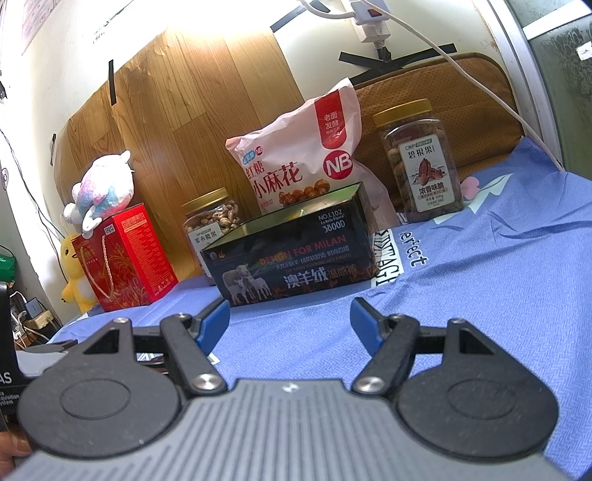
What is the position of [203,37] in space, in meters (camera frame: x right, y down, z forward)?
(-0.167, -0.381, 0.401)

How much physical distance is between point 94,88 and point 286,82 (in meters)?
0.496

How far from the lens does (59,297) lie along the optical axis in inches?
23.93

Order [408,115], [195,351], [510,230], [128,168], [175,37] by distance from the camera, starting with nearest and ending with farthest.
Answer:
[195,351] → [510,230] → [408,115] → [175,37] → [128,168]

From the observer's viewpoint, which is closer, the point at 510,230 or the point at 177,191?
the point at 510,230

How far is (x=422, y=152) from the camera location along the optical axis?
31.8 centimetres

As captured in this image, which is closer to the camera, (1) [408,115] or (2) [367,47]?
(1) [408,115]

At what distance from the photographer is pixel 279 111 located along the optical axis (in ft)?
1.455

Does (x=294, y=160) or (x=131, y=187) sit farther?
(x=131, y=187)

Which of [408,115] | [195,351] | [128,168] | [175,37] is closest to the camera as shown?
[195,351]

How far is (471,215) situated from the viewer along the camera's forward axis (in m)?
0.276

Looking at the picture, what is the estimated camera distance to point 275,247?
29.0 centimetres

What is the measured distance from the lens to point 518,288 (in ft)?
0.473

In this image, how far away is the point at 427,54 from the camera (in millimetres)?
350

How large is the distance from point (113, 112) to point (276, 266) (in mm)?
547

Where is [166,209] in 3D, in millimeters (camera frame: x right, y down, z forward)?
(-272, -62, 555)

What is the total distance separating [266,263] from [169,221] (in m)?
0.363

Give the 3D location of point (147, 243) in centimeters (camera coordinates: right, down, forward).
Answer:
(-29.3, 1.1, 50.8)

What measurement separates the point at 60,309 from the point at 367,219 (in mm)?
878

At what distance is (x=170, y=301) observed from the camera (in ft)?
1.414

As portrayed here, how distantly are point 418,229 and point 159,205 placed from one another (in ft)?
1.678

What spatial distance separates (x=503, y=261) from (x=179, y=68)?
0.585 m

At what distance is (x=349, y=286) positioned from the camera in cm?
27.4
